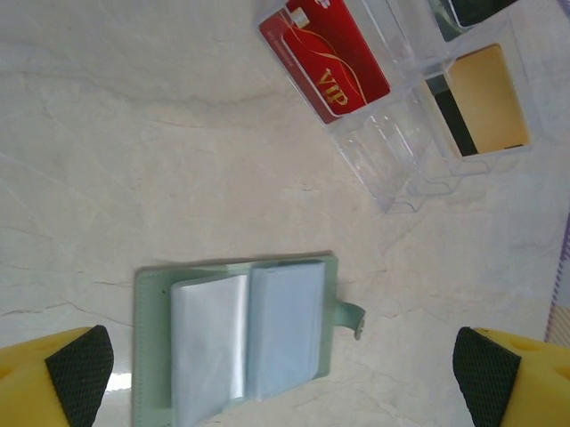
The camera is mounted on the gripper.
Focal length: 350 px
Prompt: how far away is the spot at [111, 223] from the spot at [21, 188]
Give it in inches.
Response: 1.8 inches

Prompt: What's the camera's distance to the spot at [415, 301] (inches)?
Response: 14.6 inches

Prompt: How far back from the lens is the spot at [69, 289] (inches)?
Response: 7.3 inches

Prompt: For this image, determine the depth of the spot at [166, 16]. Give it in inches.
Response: 7.9 inches

